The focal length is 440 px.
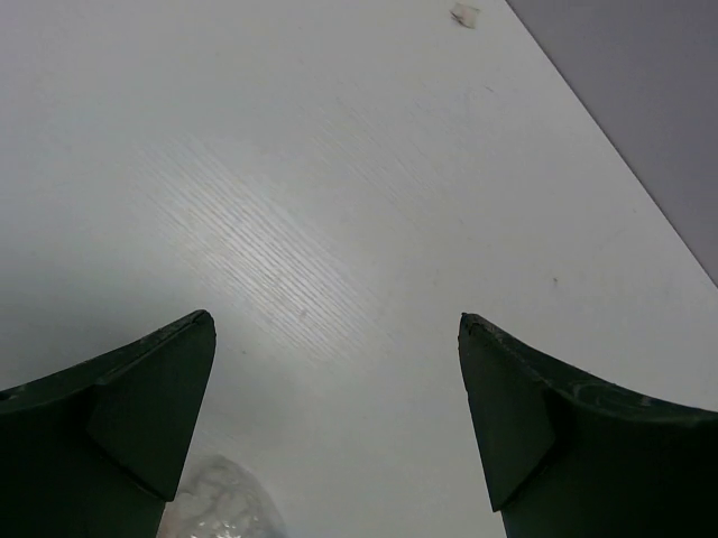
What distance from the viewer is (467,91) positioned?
39.5cm

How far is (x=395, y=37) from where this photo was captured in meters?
0.368

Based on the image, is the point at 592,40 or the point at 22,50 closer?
the point at 22,50

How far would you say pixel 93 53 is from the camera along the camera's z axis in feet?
0.927

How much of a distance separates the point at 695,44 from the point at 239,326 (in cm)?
42.0

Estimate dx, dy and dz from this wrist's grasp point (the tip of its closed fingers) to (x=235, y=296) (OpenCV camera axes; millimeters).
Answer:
(-77, 0, 165)

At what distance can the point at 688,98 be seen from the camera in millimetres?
384

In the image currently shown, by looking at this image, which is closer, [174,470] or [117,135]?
[174,470]

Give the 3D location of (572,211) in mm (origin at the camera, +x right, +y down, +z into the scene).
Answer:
(224, -63, 442)

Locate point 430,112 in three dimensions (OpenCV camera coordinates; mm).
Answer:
(69, -139, 380)

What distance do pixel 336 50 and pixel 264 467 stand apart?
0.324 meters

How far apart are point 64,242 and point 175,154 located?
91 mm

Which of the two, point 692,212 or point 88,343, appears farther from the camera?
point 692,212

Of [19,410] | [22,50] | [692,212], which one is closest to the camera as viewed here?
[19,410]

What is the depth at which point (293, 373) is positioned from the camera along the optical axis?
1.080 ft

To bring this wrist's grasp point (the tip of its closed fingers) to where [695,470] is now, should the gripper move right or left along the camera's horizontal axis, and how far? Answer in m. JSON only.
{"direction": "right", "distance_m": 0.045}

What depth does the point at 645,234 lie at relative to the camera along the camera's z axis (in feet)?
1.586

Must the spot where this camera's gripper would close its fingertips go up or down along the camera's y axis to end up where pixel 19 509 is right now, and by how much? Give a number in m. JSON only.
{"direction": "down", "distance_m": 0.020}

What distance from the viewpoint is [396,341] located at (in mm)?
363

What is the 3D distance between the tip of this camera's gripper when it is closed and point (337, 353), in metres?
0.199

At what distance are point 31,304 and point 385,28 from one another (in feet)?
1.086

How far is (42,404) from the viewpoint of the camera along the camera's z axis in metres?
0.071

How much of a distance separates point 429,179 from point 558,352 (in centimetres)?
21.6

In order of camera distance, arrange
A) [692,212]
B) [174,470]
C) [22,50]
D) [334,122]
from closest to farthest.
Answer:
[174,470] → [22,50] → [334,122] → [692,212]

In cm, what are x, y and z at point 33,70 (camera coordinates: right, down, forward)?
(-19.7, -12.6, 27.0)

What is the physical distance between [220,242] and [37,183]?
11.5 centimetres

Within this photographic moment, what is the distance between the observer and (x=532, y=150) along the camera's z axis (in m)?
0.423
